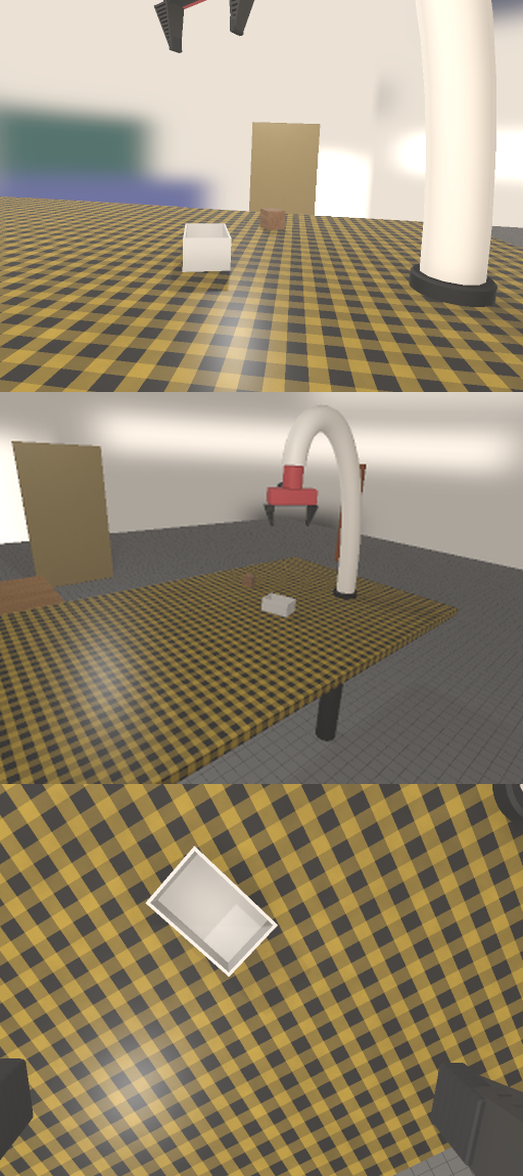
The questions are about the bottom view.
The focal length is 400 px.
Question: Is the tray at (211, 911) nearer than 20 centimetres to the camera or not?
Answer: no

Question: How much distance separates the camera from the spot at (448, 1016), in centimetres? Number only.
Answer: 42.6

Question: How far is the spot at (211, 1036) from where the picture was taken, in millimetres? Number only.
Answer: 406

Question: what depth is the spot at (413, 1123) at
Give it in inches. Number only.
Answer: 17.9

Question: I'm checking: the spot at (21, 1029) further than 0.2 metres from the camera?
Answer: yes

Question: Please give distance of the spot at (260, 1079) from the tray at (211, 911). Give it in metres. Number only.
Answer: 0.182

